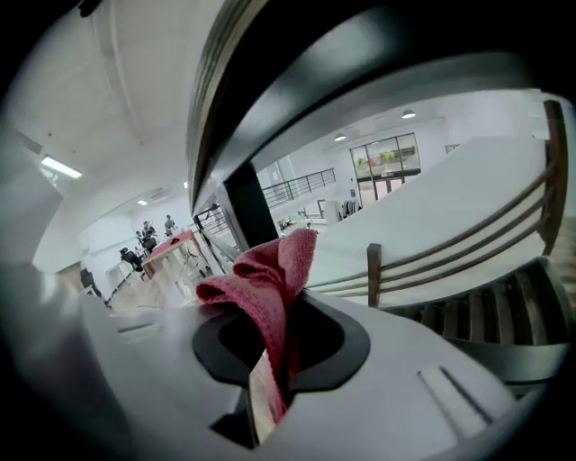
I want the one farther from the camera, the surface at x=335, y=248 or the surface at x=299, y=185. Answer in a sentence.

The surface at x=299, y=185 lies farther out.

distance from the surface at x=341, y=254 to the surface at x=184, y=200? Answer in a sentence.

That's roughly 7.71 metres.

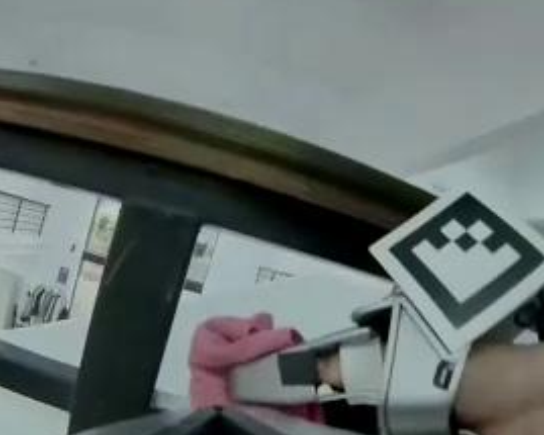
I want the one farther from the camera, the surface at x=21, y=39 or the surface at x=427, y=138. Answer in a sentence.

The surface at x=21, y=39 lies farther out.

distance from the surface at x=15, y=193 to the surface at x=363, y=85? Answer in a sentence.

That's roughly 6.47 metres.

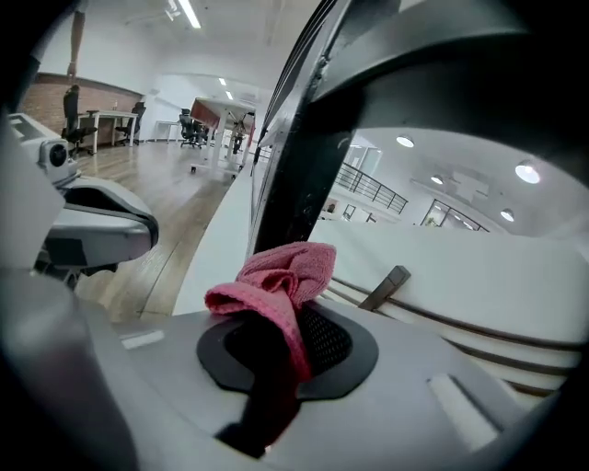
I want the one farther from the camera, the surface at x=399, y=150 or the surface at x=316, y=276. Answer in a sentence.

The surface at x=399, y=150 lies farther out.

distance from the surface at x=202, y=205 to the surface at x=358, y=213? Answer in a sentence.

That's roughly 9.44 metres.

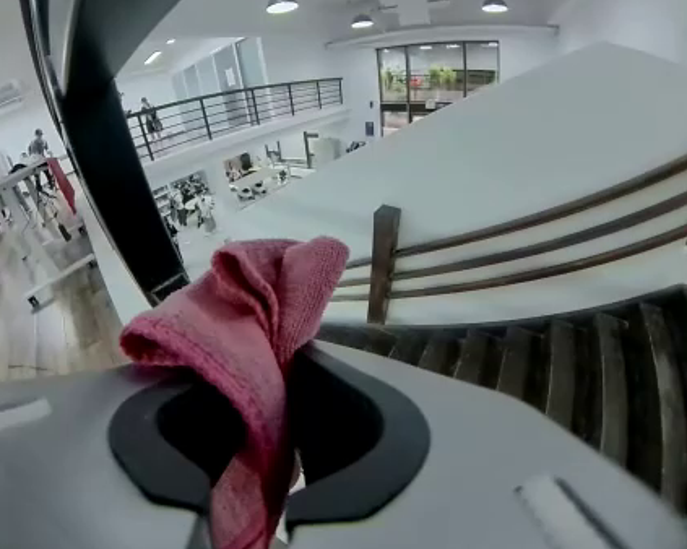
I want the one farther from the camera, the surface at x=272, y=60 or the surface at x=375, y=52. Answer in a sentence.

The surface at x=375, y=52 lies farther out.

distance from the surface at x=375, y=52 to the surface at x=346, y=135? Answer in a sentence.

That's roughly 2.57 metres.

